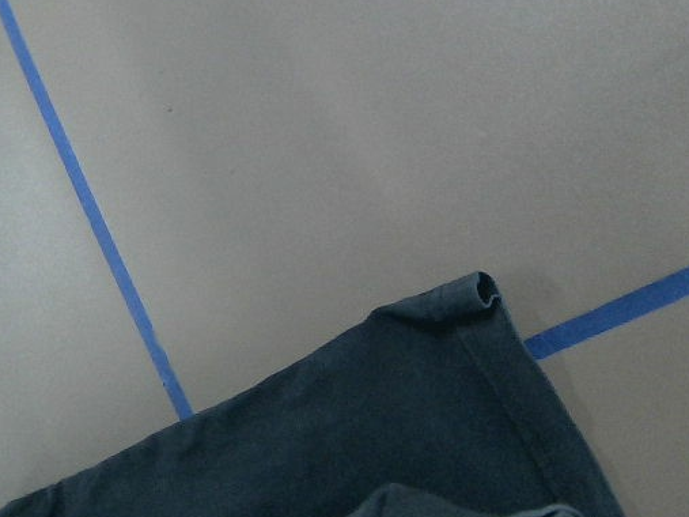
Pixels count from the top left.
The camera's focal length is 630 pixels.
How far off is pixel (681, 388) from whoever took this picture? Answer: The camera is 24.7 centimeters from pixel (681, 388).
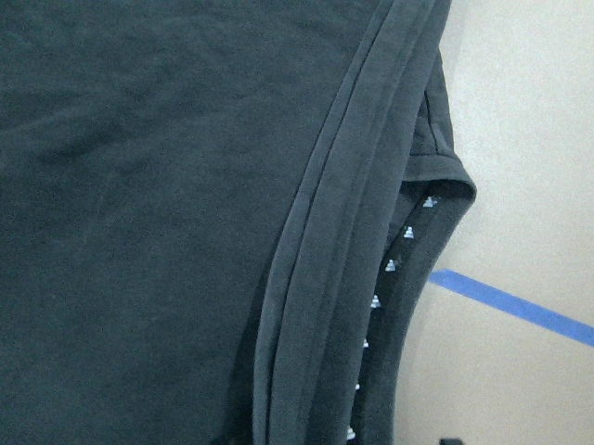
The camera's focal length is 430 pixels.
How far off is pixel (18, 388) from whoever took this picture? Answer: The camera is 17.7 centimeters from pixel (18, 388).
